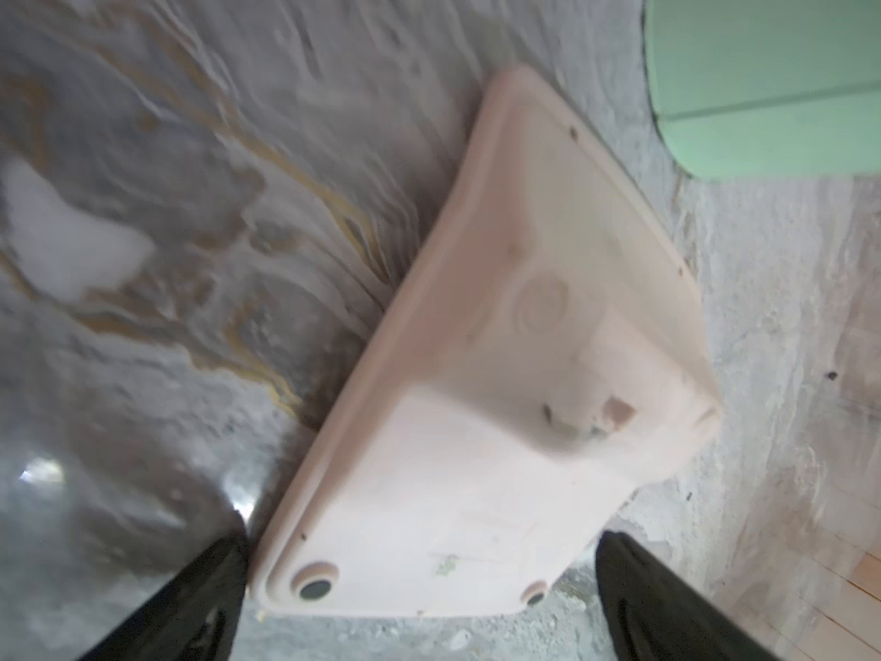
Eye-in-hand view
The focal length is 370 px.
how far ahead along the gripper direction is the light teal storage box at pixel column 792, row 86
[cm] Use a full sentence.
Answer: The light teal storage box at pixel column 792, row 86 lies ahead of the gripper tips, along the gripper axis, by 4.1 centimetres.
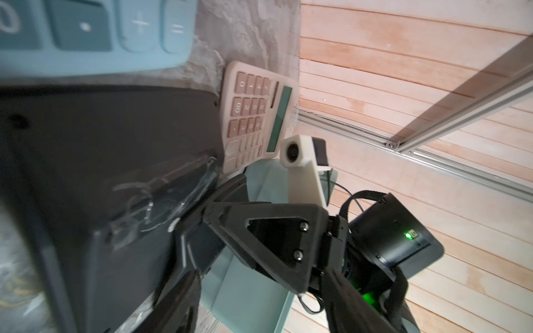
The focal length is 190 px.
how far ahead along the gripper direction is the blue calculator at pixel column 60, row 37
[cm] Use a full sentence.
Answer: The blue calculator at pixel column 60, row 37 lies ahead of the gripper tips, along the gripper axis, by 0.6 centimetres.
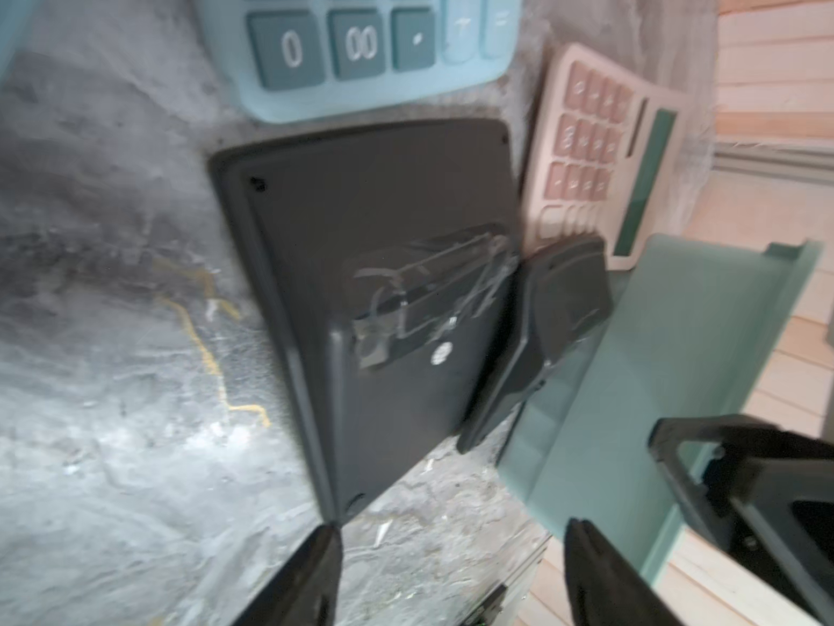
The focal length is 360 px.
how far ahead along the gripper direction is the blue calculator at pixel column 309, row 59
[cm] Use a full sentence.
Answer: The blue calculator at pixel column 309, row 59 lies ahead of the gripper tips, along the gripper axis, by 5.0 centimetres.
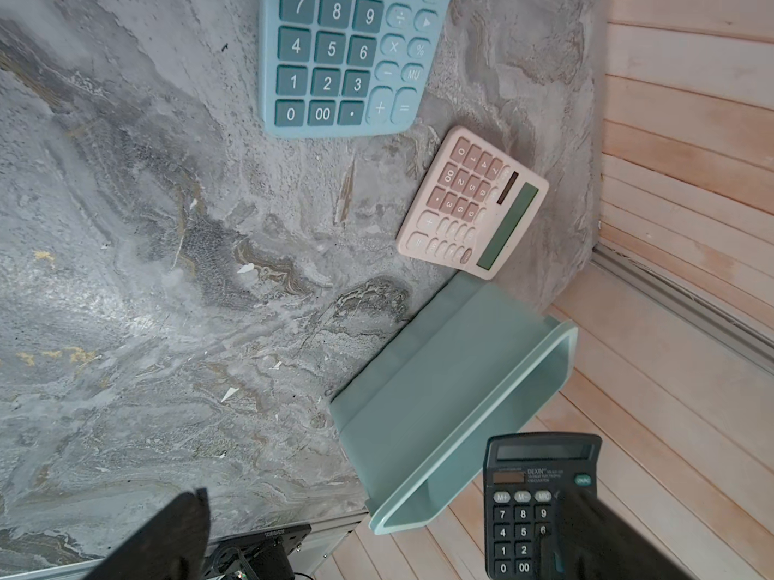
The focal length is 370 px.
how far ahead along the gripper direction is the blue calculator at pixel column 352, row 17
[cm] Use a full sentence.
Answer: The blue calculator at pixel column 352, row 17 lies ahead of the gripper tips, along the gripper axis, by 18.1 centimetres.
